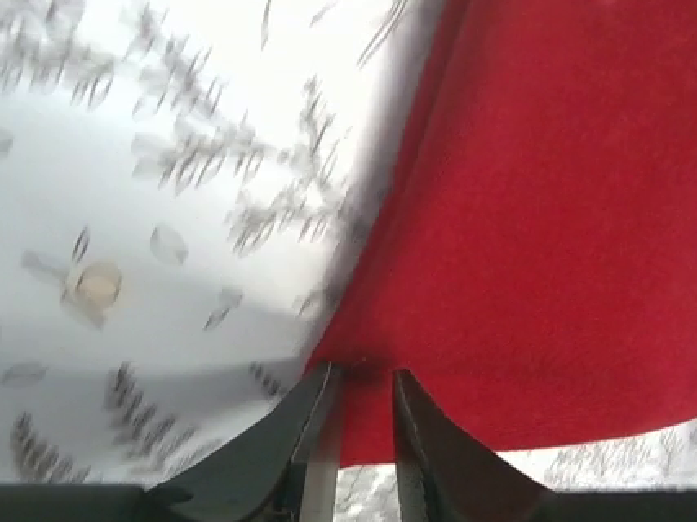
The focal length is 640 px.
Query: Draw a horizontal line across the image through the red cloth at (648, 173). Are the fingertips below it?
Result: Yes
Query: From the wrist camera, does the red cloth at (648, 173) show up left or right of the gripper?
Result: Right
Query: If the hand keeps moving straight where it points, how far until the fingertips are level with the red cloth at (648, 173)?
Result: Around 56 millimeters
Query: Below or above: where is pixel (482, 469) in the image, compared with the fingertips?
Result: Below
